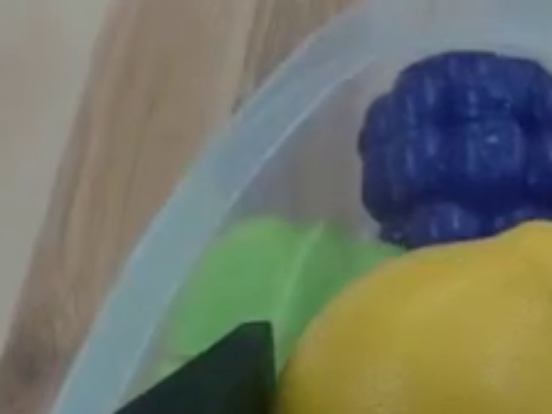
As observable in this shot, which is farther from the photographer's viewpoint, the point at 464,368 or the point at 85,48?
the point at 85,48

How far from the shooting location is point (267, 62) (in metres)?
0.225

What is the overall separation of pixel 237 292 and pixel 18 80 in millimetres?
120

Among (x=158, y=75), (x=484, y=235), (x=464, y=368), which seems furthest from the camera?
(x=158, y=75)

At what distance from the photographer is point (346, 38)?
0.170 metres

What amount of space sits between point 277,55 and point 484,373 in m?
0.159

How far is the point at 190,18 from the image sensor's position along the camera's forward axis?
236mm

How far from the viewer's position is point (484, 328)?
0.271ft

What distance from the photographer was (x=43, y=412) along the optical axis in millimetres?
190

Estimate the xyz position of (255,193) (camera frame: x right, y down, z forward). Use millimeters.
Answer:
(-4, -3, 161)

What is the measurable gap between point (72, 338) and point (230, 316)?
65mm

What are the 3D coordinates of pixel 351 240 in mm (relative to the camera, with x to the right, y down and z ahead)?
(15, 7, 155)

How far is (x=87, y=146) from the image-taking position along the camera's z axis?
22.2cm

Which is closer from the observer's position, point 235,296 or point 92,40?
point 235,296

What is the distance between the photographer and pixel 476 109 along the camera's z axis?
149 millimetres

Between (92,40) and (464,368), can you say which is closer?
(464,368)

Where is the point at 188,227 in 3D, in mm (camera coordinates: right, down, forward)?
(-16, 4, 156)

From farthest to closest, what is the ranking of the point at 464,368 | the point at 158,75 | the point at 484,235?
the point at 158,75
the point at 484,235
the point at 464,368

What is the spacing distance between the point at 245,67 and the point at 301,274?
9.4 cm

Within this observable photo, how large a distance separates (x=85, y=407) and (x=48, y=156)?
0.320 ft

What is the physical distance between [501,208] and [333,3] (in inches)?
4.26

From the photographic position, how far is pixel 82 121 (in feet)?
0.741

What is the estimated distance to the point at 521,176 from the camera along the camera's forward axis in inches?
5.63
